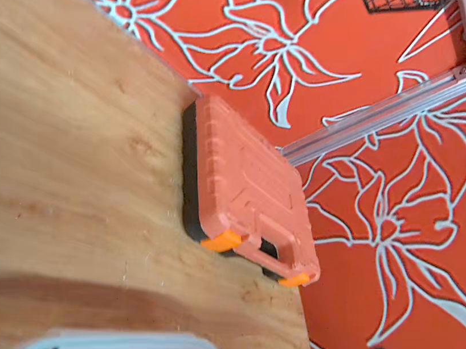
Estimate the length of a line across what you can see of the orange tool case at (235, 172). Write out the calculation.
True span ≈ 20.5 cm
Edge pixels: (220, 99), (255, 262)
Apparent span = √((255 − 220)² + (262 − 99)²) = 167 px
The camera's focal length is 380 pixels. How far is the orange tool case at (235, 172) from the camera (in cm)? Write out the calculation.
Distance = focal length × true span / apparent span = 380 × 20.5 / 167 = 46.6 cm
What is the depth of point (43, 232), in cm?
29.7
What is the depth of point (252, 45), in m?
0.59
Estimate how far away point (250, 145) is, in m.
0.55
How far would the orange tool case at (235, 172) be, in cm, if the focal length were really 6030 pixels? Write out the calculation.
Distance = focal length × true span / apparent span = 6030 × 20.5 / 167 = 740.2 cm
